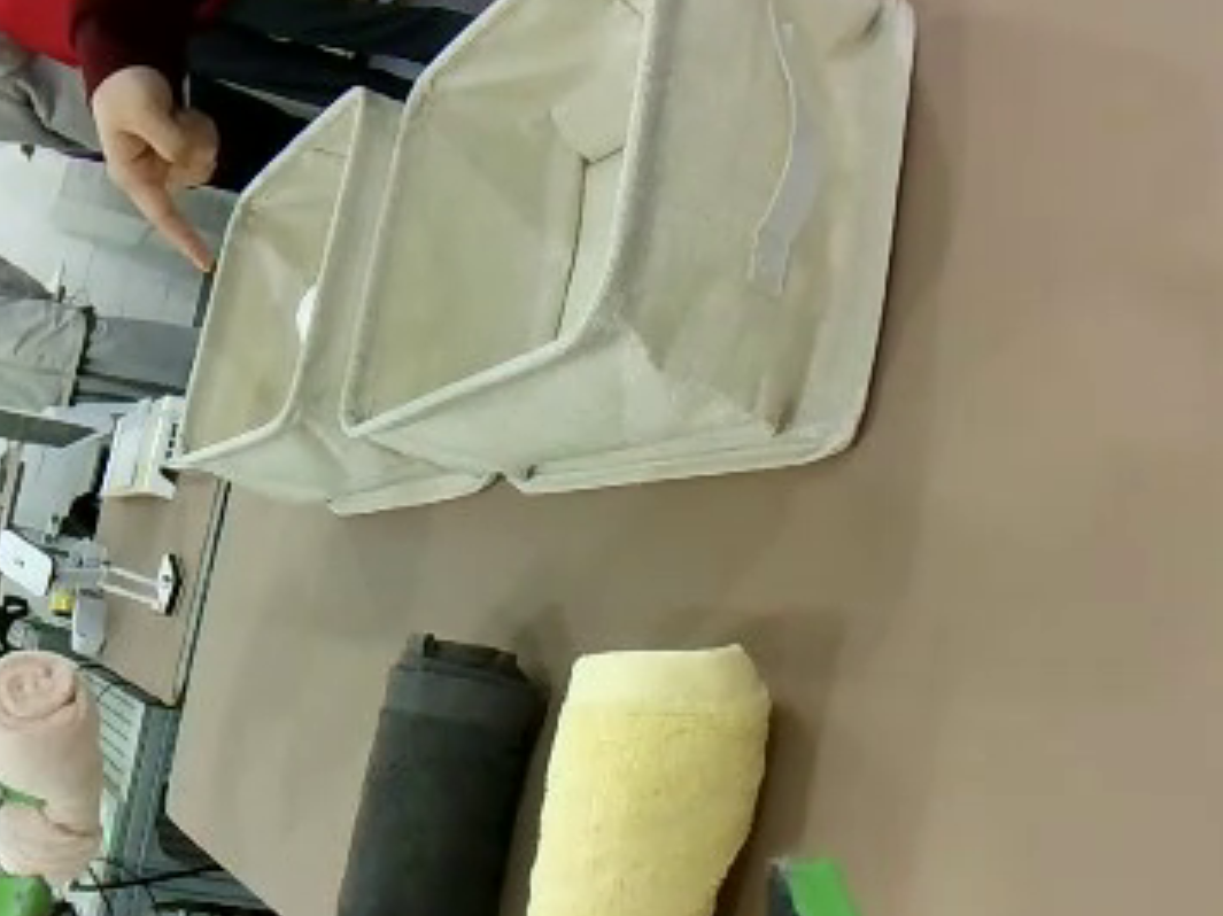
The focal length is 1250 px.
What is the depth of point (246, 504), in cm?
127.6
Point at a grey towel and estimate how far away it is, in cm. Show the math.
Location: (439, 838)
Edges: (352, 830), (507, 864)
Apparent span = √((507 − 352)² + (864 − 830)²) = 159 px
Physical span ≈ 8.0 cm
Depth = focal length × physical span / apparent span = 1250 × 8.0 / 159 = 62.9 cm
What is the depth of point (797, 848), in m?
0.46
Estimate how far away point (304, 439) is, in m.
0.71
